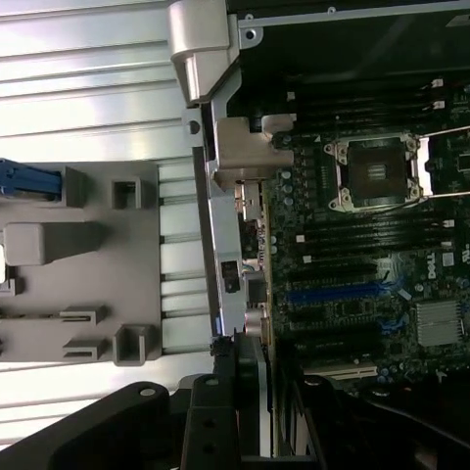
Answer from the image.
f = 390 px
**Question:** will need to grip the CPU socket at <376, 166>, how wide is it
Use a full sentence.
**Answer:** The CPU socket at <376, 166> has a width of 0.080 m.

